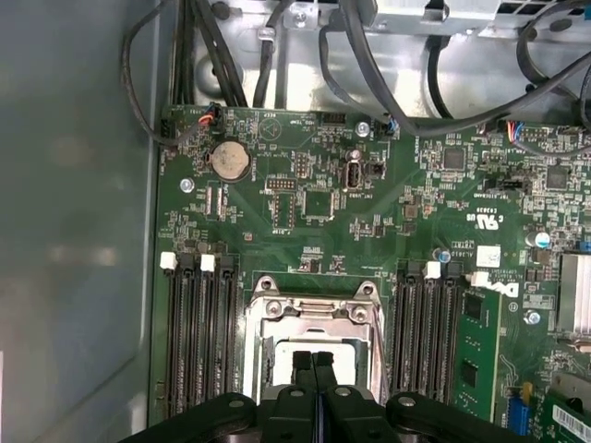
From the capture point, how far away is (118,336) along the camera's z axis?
170 millimetres

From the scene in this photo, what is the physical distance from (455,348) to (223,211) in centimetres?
14.6

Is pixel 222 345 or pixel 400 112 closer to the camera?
pixel 400 112

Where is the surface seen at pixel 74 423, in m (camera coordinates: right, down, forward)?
(-0.083, 0.075, 0.137)

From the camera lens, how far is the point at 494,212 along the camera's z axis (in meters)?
0.20

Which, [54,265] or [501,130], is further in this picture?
[501,130]

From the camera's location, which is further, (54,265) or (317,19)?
(317,19)

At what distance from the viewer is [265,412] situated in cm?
10.8

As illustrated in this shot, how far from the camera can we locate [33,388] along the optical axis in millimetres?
114

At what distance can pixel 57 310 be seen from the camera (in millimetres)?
124

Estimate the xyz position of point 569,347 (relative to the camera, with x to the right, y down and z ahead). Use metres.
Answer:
(0.155, 0.068, 0.203)

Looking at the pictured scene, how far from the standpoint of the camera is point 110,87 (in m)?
0.15

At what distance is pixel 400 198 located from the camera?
0.20 meters

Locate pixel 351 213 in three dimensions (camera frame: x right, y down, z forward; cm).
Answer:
(3.2, -0.7, 20.2)

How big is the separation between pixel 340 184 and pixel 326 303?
0.07 metres

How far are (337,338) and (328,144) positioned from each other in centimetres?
10.5

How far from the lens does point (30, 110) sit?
4.20 inches

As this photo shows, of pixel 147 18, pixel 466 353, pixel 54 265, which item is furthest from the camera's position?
pixel 466 353

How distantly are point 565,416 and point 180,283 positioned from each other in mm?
198

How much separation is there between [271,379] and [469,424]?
12.2cm

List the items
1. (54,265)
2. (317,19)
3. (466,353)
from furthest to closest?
(317,19), (466,353), (54,265)

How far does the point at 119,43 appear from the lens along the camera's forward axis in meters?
0.16
